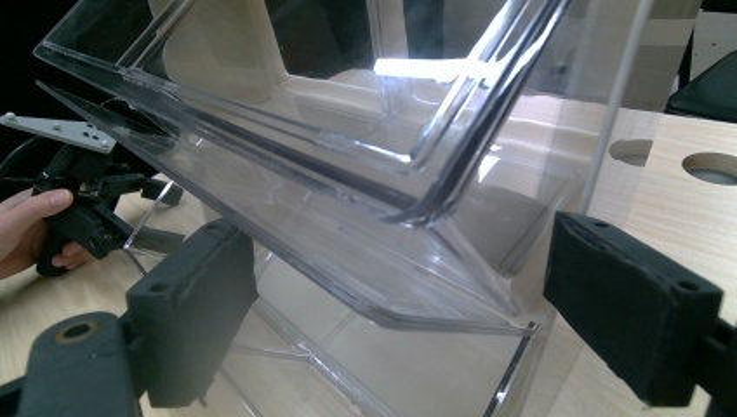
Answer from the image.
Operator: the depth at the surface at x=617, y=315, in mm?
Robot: The surface at x=617, y=315 sits about 76 mm away.
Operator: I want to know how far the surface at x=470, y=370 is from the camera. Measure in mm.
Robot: I'd estimate 236 mm.
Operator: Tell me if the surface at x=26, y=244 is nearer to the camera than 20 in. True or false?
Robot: true
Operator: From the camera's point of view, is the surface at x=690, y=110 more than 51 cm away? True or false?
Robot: true
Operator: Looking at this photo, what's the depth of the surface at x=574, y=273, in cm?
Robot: Maybe 8.8 cm.
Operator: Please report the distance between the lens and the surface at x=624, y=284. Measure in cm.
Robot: Close to 7.4 cm.
